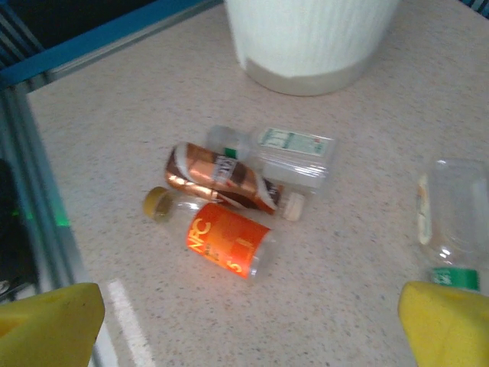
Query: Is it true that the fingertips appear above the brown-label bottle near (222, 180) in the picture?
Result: No.
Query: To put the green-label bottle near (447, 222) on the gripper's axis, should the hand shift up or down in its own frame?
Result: For pointing at the green-label bottle near (447, 222), the required vertical shift in gripper coordinates is down.
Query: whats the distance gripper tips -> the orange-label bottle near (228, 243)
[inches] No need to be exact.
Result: ~8 inches.
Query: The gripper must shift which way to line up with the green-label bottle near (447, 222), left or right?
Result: Right.
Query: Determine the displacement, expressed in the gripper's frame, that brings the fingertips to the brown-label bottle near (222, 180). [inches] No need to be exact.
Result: Shift 1 inch left, 3 inches down and 9 inches forward.
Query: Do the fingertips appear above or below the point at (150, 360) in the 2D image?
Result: The fingertips appear above the point at (150, 360) in the 2D image.
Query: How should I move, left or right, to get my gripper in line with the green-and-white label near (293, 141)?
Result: Right.
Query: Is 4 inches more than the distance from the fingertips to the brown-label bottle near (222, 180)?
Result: No.
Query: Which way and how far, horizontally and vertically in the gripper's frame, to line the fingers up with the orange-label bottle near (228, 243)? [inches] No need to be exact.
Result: 1 inch left, then 4 inches down.
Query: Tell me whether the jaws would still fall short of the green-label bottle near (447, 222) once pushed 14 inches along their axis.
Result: No.
